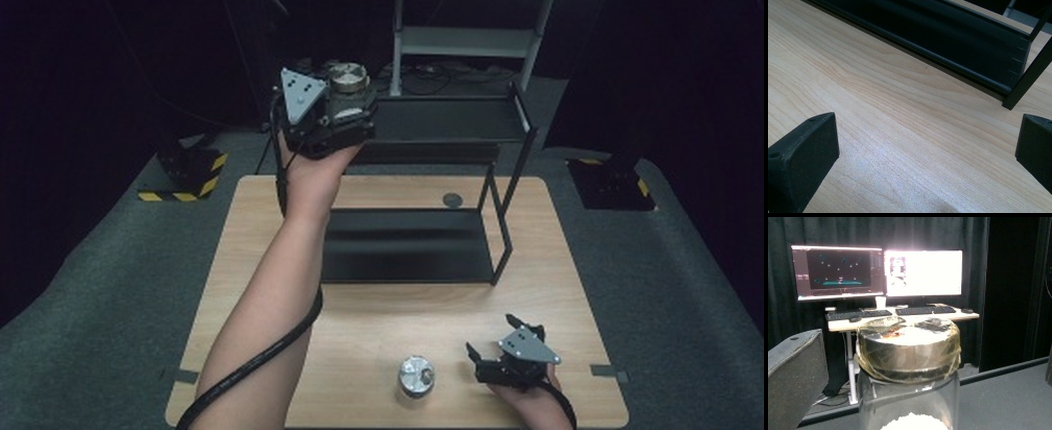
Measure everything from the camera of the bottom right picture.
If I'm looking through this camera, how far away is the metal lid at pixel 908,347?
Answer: ~0.10 metres
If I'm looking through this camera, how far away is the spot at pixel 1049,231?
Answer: ~1.22 metres
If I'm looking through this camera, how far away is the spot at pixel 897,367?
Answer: ~0.10 metres
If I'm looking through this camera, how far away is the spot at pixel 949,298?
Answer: ~2.20 metres
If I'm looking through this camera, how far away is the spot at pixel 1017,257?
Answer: ~1.42 metres
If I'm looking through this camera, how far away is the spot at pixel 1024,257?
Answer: ~1.37 metres
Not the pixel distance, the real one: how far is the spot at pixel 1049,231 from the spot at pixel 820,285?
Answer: ~1.50 metres
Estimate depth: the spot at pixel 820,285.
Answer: ~1.68 metres
